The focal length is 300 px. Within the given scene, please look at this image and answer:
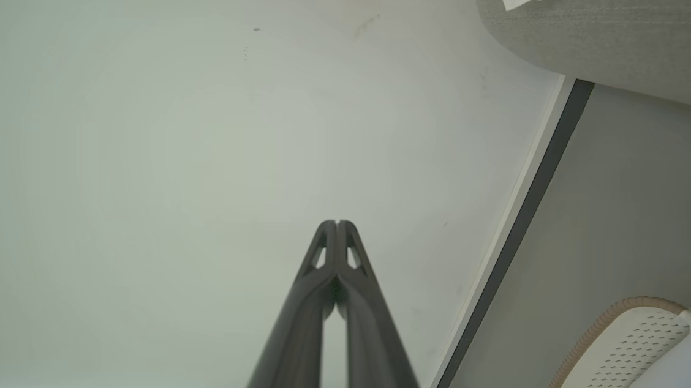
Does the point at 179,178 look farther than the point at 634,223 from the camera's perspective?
Yes

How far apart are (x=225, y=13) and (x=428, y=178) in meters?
0.444

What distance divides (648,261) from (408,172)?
39.5 centimetres

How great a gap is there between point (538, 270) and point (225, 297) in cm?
72.1

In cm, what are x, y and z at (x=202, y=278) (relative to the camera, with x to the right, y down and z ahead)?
(-33.2, 19.5, 67.3)

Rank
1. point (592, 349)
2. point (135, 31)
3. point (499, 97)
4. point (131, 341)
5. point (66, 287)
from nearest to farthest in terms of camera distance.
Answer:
point (592, 349), point (135, 31), point (499, 97), point (66, 287), point (131, 341)

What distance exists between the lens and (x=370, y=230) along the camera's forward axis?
0.643 metres

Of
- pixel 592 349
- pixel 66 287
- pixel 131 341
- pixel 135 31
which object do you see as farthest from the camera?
pixel 131 341

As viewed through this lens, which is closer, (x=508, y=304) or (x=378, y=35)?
(x=378, y=35)

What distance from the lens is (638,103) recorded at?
1.515ft

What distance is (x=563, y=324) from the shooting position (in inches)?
22.04

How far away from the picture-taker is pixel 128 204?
578mm

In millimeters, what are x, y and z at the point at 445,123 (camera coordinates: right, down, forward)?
(179, -127, 552)

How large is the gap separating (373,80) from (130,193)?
0.507m

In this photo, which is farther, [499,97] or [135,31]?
[499,97]

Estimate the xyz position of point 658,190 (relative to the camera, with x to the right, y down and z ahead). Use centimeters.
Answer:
(45.9, -0.6, 42.2)

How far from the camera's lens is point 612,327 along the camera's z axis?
13.08 inches

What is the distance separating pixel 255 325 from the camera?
0.751 m

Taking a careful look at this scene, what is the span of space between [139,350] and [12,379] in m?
0.466

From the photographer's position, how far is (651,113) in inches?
17.38

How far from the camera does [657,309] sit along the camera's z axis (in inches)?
11.72

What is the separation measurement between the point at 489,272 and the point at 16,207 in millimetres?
1038

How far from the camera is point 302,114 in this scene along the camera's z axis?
52.7 centimetres
